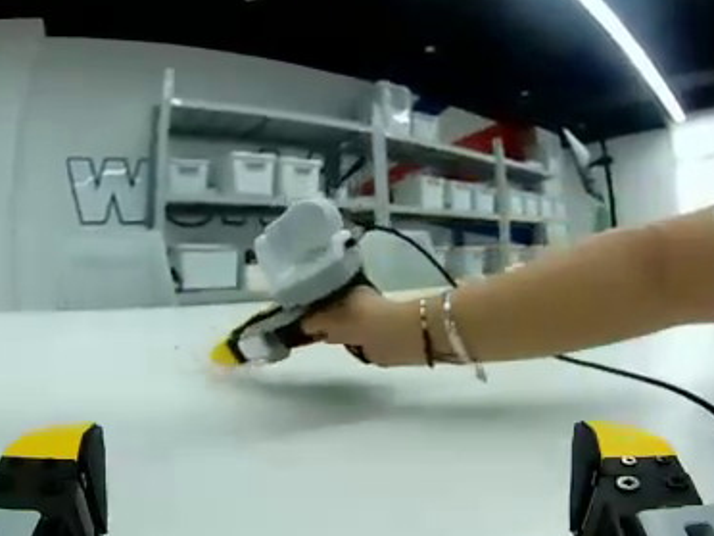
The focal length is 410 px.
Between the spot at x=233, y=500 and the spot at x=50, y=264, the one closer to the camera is the spot at x=233, y=500.
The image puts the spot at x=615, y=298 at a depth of 0.26 m.
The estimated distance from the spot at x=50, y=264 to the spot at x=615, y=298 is 2.92 m.
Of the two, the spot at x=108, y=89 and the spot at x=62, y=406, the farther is the spot at x=108, y=89.
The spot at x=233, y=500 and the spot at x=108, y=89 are 3.16 m apart.
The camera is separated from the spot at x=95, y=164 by 2.34 m.
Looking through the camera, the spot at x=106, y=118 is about 2.37 m away.
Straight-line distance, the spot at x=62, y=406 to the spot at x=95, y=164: 2.73 m.
